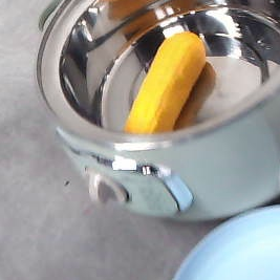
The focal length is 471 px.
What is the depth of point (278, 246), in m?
0.37
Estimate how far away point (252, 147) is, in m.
0.32
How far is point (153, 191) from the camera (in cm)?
34.0
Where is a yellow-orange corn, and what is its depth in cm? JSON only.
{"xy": [168, 84], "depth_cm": 41.1}
